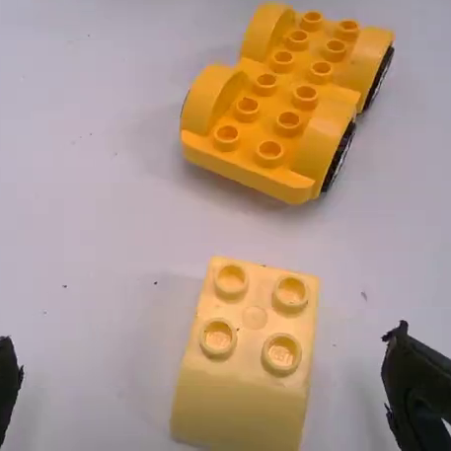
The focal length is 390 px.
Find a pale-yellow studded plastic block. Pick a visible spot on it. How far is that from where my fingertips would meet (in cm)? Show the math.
Where the fingertips would meet: at (200, 357), depth: about 9.5 cm
Pale-yellow studded plastic block: at (242, 392), depth: about 9.4 cm
Forward = object depth - fingertip depth = 9.4 - 9.5 = -0.1 cm
Right of the fingertips: about 1.0 cm
Down from the fingertips: about 0.8 cm
Straight-line distance = sqrt(forward^2 + right^2 + down^2) = sqrt((-0.1)^2 + 1.0^2 + 0.8^2) = 1.3 cm
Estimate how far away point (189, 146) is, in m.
0.14
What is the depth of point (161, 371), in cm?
11.5
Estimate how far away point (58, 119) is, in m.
0.18
